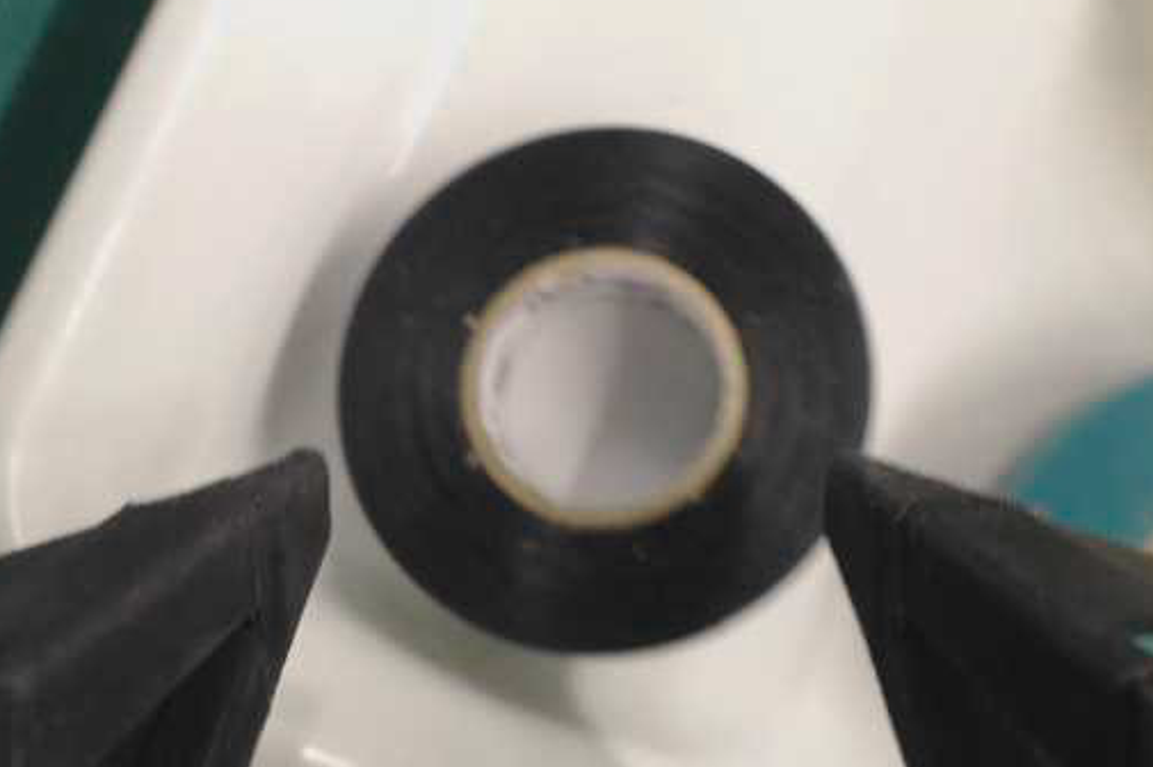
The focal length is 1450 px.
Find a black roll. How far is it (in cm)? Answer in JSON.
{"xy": [537, 580], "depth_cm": 18.7}
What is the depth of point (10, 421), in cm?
16.7
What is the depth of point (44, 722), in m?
0.10
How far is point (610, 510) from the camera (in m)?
0.19
